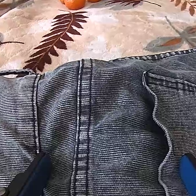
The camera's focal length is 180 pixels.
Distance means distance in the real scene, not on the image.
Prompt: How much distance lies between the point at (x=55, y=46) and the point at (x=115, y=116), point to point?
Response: about 16.0 centimetres

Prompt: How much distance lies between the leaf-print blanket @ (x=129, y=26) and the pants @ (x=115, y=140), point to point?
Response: about 20.4 centimetres

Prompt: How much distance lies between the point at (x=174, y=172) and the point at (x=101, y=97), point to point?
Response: about 6.9 centimetres

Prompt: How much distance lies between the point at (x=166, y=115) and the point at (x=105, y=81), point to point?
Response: about 5.0 centimetres

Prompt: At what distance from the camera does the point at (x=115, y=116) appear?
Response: about 11.0 centimetres

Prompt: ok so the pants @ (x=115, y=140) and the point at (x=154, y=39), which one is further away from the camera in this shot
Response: the point at (x=154, y=39)

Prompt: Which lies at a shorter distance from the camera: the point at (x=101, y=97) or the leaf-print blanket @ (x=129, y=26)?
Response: the point at (x=101, y=97)

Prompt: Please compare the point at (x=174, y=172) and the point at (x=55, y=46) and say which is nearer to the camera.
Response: the point at (x=174, y=172)

